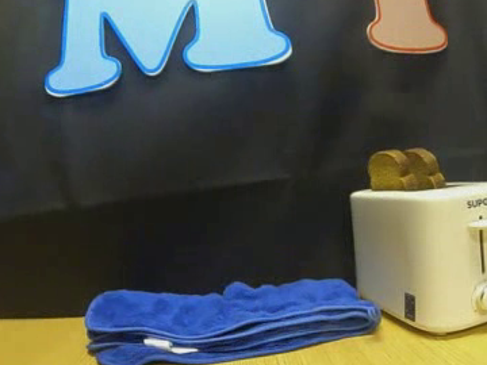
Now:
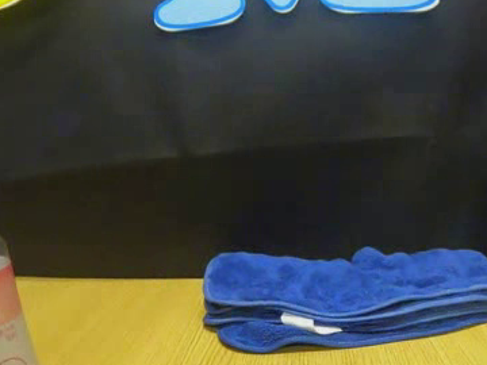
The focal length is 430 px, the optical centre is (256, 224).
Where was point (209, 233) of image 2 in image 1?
[98, 275]
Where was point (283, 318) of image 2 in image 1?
[146, 341]
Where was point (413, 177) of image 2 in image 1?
[275, 215]
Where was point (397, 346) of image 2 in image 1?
[244, 362]
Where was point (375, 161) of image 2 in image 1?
[238, 203]
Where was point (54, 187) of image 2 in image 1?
out of view
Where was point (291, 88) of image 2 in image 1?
[160, 142]
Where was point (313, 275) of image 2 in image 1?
[182, 306]
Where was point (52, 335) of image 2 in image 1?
out of view
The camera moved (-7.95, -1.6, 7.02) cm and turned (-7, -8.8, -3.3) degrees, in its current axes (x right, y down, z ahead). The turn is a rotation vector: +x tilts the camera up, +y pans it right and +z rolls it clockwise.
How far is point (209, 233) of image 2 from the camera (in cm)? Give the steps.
Match in image 1: (98, 275)
Lens distortion: too large to triangulate
Depth by eye ≈ 56.9 cm
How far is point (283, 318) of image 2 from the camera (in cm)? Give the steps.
Match in image 1: (146, 341)
Lens distortion: too large to triangulate
Depth by eye ≈ 38.3 cm
